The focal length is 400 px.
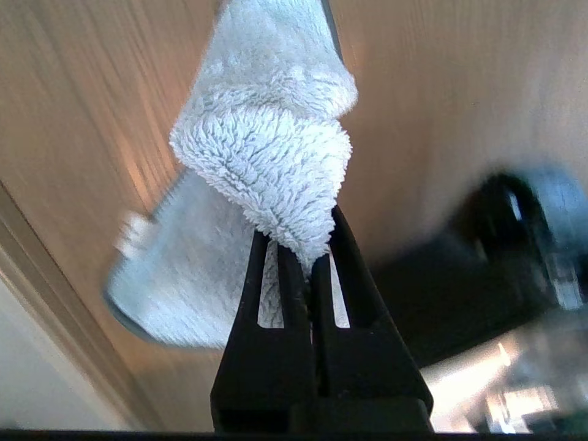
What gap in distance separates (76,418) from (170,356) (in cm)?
16.8

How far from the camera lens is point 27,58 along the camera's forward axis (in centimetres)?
33.9

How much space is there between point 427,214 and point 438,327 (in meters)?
0.210

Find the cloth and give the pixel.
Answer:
(264, 141)

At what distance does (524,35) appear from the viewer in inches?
16.81

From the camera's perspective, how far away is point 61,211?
44.2 centimetres

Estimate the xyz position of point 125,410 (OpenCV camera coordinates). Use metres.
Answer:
(-0.281, 0.316, 0.636)

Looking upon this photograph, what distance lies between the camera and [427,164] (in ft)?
1.660

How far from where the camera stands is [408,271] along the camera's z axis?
1.579 ft

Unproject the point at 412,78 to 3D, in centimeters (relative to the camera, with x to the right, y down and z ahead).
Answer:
(12.5, -15.1, 43.3)

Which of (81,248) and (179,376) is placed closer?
(81,248)

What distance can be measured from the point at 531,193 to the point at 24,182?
55.6cm

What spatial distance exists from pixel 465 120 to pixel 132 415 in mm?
681

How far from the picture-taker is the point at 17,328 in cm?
42.1

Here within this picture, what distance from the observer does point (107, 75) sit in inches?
14.36

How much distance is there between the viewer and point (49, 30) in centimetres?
32.9

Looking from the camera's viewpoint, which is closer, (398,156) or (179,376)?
(398,156)
